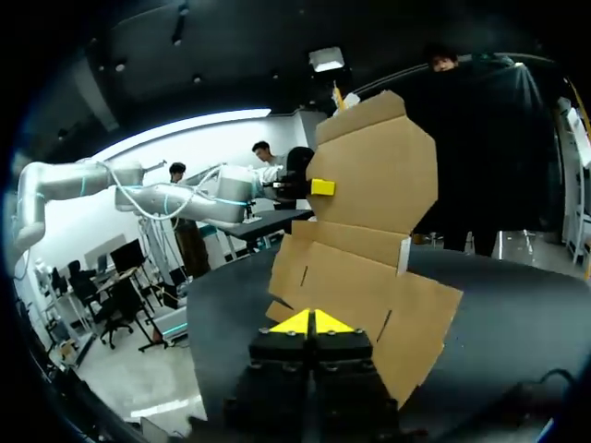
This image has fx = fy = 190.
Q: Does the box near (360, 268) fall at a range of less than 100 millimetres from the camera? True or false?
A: False.
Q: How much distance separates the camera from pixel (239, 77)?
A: 2254 millimetres.
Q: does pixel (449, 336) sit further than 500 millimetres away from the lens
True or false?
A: False.
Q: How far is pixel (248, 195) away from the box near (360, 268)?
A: 369 millimetres.
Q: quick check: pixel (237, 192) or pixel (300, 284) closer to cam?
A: Pixel (300, 284).
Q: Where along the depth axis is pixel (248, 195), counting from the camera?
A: 493 millimetres.
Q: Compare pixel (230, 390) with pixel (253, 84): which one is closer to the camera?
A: Pixel (230, 390).
